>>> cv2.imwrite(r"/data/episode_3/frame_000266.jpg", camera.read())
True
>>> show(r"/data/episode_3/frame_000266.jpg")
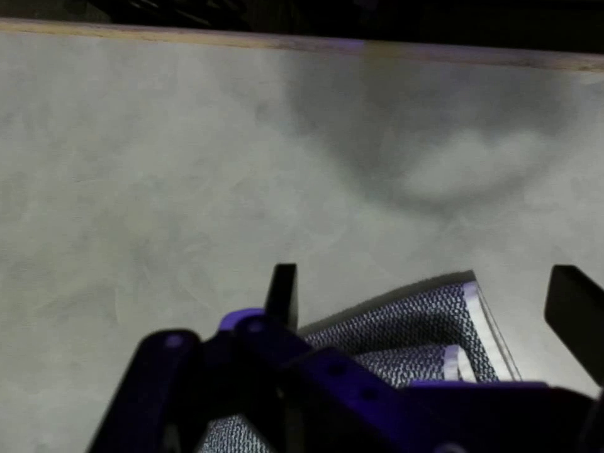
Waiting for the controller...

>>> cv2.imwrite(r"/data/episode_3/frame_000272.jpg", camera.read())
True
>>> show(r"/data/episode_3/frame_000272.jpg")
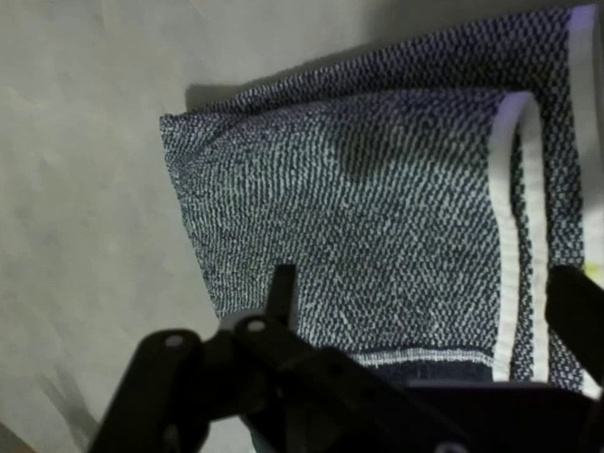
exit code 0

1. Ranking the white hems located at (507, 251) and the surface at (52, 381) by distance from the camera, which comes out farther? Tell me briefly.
I'd go with the surface at (52, 381).
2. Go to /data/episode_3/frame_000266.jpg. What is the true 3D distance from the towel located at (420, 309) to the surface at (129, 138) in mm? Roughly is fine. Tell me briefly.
approx 257 millimetres
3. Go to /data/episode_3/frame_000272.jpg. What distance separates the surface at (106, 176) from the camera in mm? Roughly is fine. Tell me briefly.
355 millimetres.
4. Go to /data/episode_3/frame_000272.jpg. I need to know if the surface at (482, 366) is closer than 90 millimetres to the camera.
no
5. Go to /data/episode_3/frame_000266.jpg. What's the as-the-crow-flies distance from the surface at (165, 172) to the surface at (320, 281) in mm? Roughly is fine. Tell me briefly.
About 148 millimetres apart.
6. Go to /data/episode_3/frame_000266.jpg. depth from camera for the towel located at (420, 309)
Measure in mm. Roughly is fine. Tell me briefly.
283 millimetres, roughly.
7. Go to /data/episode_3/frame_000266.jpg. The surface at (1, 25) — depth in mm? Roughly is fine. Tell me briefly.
Around 402 millimetres.
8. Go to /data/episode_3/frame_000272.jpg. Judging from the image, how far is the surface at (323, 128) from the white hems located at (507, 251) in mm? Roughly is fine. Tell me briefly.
89 millimetres
